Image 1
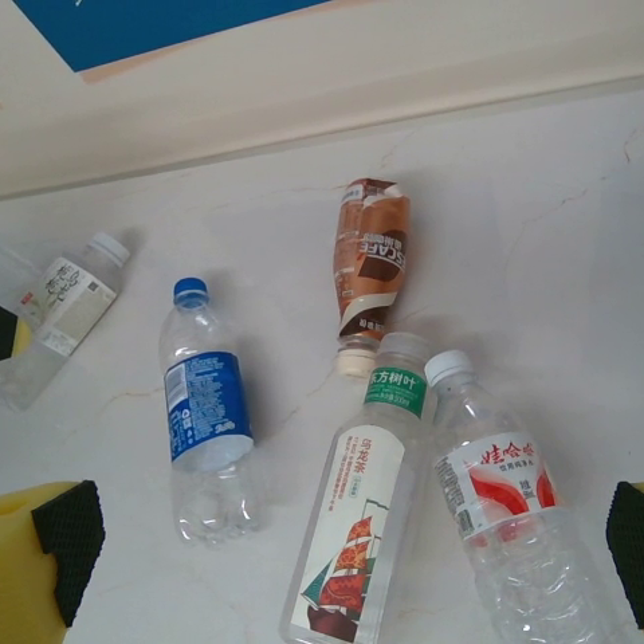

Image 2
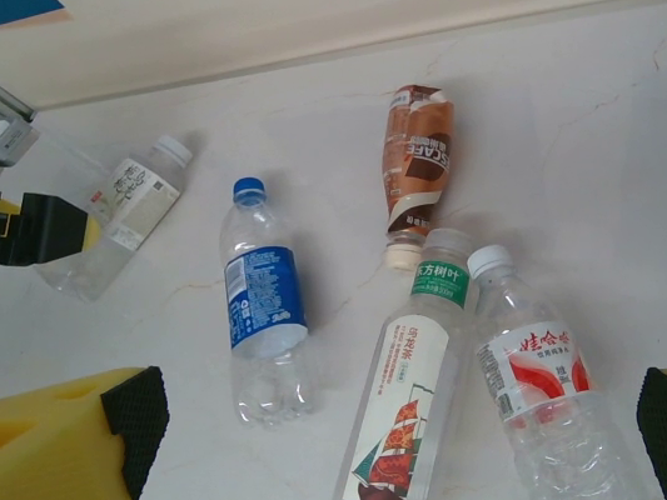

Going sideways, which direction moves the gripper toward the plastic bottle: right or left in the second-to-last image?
right
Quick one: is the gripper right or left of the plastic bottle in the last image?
left
